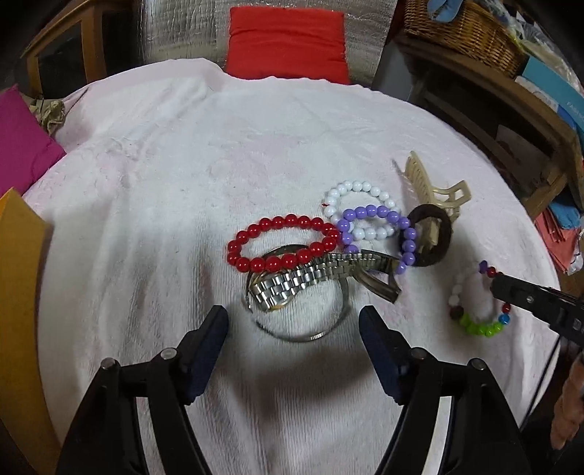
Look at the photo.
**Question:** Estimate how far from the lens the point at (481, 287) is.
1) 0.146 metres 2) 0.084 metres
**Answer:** 1

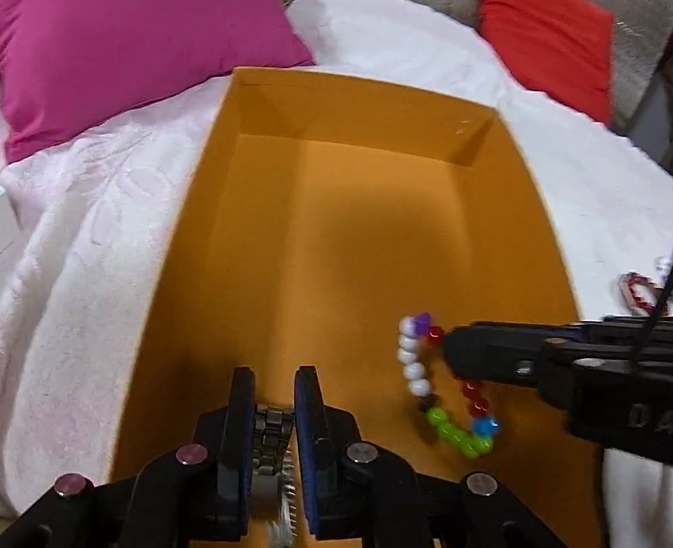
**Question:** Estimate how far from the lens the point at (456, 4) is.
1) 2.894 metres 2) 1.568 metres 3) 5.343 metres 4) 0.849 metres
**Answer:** 4

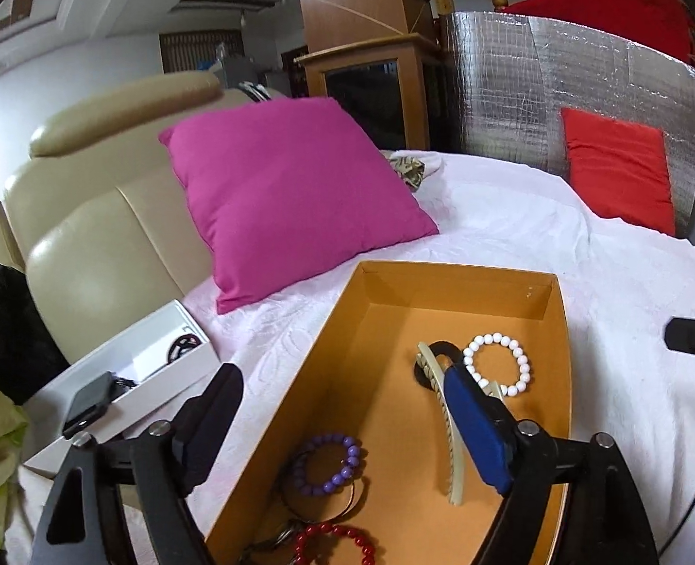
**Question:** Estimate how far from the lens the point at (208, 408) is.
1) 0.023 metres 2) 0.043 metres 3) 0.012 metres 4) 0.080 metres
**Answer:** 4

